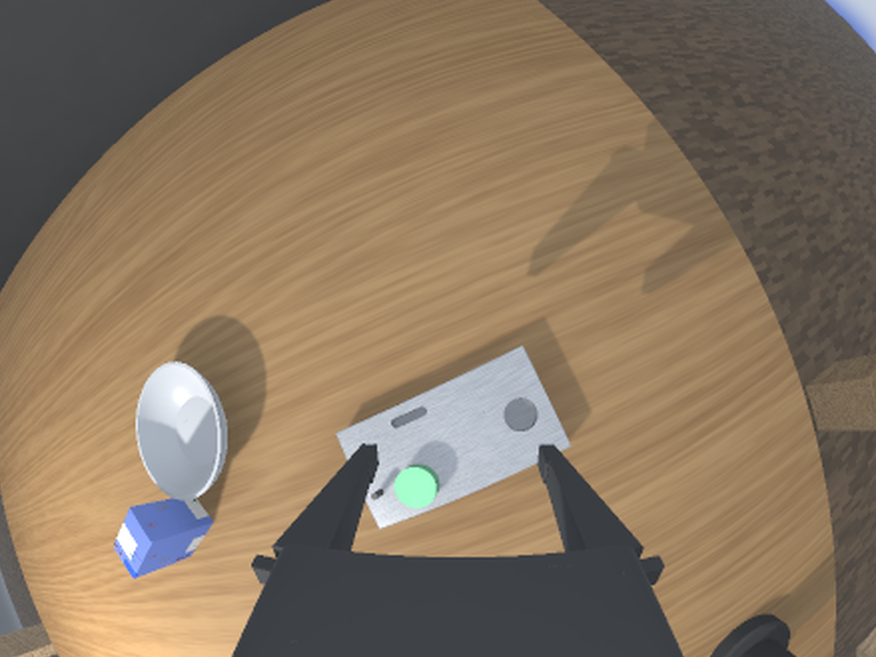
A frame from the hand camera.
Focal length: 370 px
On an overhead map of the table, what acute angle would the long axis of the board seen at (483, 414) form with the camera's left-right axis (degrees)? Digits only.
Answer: 24
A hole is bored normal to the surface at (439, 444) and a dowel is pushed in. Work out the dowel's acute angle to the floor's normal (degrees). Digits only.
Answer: 0
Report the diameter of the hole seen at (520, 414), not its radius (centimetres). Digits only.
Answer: 2.2
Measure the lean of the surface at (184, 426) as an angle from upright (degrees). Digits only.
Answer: 88
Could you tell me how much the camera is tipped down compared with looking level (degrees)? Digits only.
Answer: 75
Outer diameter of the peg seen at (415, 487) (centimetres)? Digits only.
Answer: 2.6
